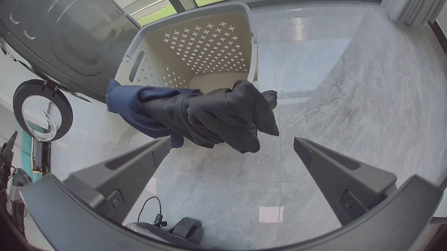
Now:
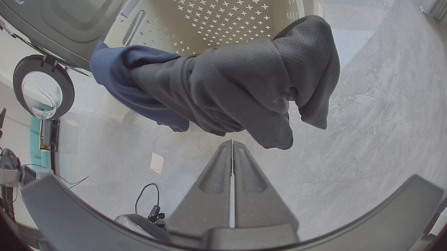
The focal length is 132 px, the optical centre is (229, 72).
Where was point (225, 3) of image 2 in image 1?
[207, 44]
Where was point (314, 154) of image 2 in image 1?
[288, 158]
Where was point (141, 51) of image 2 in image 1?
[150, 90]
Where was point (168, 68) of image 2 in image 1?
[172, 103]
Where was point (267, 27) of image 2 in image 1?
[242, 59]
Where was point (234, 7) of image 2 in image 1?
[214, 46]
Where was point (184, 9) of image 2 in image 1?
[175, 48]
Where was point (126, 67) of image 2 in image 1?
[140, 101]
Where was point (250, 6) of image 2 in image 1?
[226, 46]
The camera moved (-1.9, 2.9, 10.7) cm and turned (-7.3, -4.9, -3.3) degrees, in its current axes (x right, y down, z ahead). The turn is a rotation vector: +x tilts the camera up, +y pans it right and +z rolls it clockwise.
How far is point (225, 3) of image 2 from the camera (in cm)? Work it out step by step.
Same point in image 1: (207, 44)
Lens distortion: too large to triangulate
Estimated depth ≈ 32.3 cm
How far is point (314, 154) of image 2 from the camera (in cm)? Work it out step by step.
Same point in image 1: (288, 158)
Lens distortion: too large to triangulate
Estimated depth ≈ 30.0 cm
